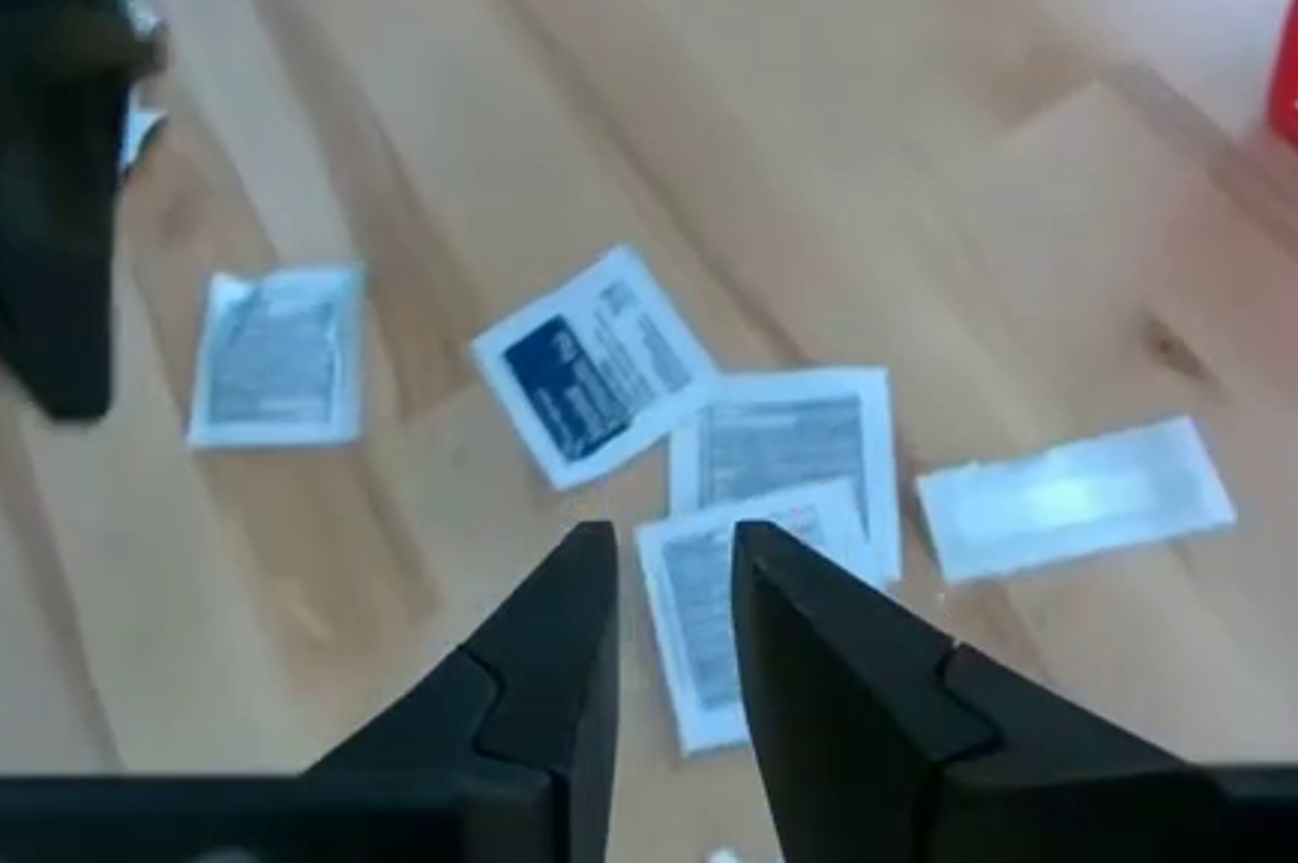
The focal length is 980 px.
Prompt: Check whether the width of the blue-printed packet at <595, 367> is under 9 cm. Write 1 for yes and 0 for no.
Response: 1

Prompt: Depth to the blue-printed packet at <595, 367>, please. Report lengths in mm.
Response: Roughly 243 mm.

